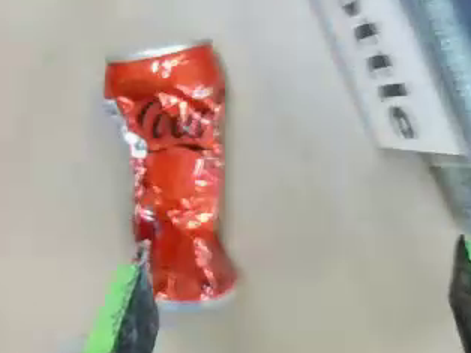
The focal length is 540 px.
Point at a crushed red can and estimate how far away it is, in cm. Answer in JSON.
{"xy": [162, 92], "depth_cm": 24.7}
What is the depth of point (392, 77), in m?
0.221
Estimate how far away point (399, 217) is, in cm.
27.1
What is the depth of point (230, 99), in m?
0.276
